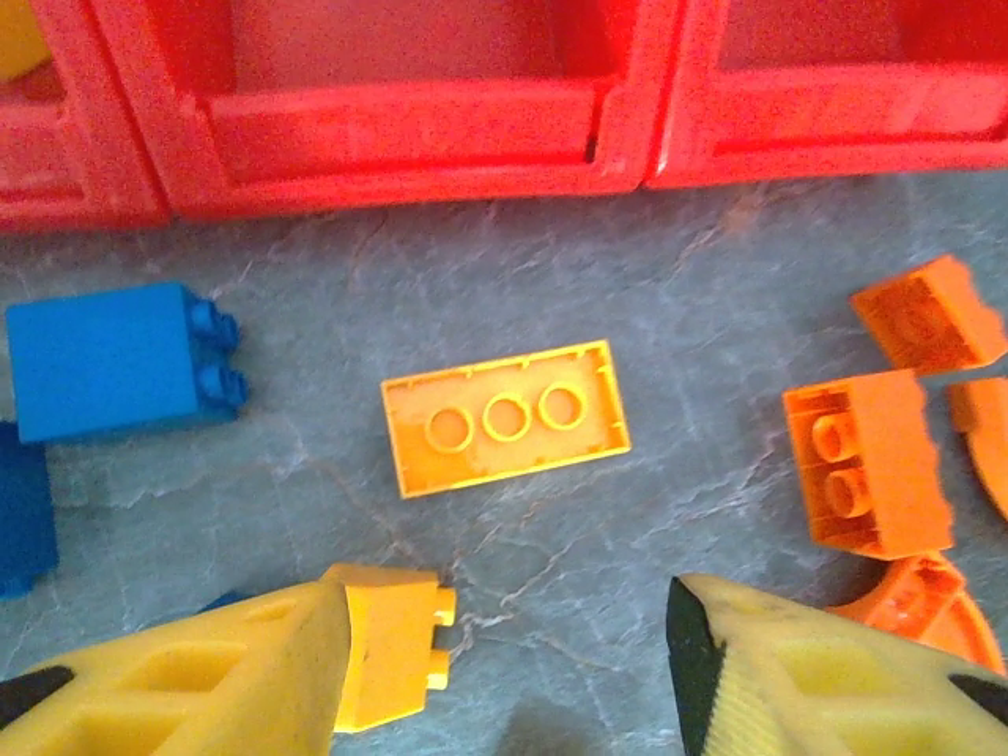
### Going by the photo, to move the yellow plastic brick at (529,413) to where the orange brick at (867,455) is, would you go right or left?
right

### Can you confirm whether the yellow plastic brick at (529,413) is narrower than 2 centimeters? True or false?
false

